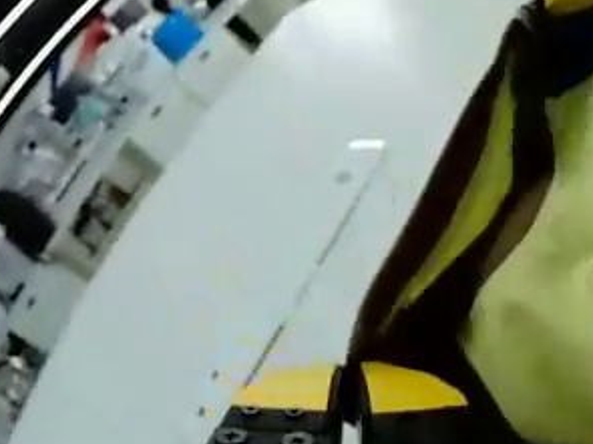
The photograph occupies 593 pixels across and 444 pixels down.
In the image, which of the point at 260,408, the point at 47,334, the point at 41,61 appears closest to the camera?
the point at 260,408

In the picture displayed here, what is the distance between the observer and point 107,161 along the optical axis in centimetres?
206.8

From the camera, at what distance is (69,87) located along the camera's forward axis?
509.8cm

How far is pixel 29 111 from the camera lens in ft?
16.040

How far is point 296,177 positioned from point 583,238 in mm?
321

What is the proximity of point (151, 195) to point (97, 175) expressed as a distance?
1.430 meters

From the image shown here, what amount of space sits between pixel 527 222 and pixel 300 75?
1.705 ft

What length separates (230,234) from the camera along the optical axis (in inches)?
18.04

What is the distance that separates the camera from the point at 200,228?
0.529m

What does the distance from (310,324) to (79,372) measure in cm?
47.6

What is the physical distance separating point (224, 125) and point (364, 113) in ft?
1.234

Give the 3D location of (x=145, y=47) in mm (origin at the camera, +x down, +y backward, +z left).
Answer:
(-922, -2080, 842)

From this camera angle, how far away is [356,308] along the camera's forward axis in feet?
0.880

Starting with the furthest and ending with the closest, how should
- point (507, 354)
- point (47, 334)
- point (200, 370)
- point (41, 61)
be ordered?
point (41, 61), point (47, 334), point (200, 370), point (507, 354)

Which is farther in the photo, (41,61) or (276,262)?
(41,61)

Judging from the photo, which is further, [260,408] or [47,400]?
[47,400]

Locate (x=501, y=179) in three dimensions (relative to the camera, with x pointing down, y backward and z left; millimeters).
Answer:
(-14, -141, -74)

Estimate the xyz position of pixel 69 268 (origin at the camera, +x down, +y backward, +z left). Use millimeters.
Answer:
(258, -1973, 1175)

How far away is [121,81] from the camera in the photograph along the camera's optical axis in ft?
6.888

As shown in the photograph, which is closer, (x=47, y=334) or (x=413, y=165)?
(x=413, y=165)

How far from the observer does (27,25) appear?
4.455 metres

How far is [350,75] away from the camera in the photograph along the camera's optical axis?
479 mm

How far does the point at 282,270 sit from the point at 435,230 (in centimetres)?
23.2
